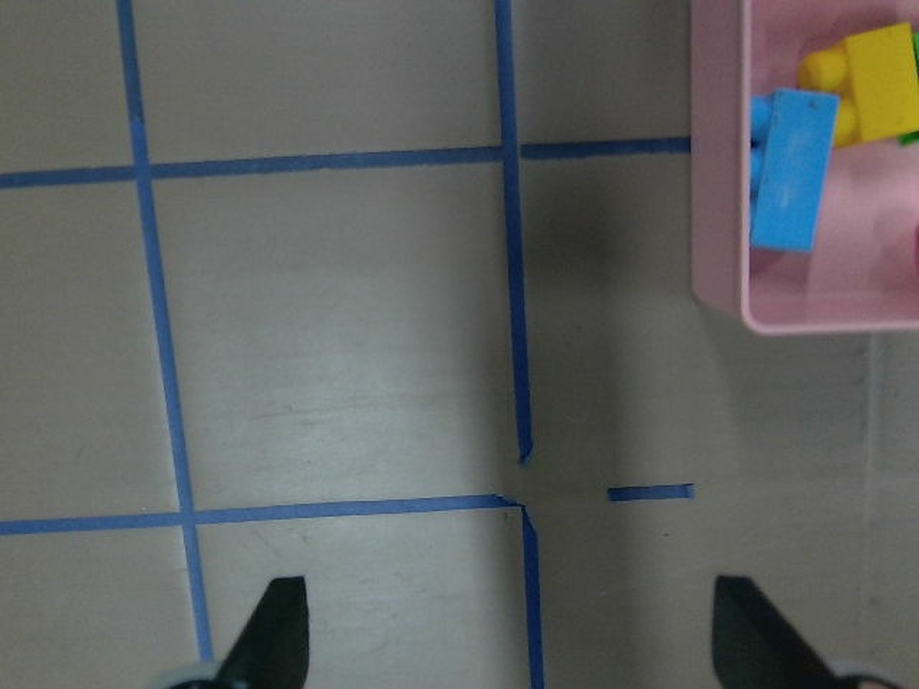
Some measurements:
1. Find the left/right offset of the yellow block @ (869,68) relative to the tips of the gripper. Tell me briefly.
I'd say 9.1 in right.
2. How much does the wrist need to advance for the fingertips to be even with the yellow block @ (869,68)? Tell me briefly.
It's 10.5 in.
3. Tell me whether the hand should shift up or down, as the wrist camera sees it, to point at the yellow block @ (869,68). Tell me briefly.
Go up.
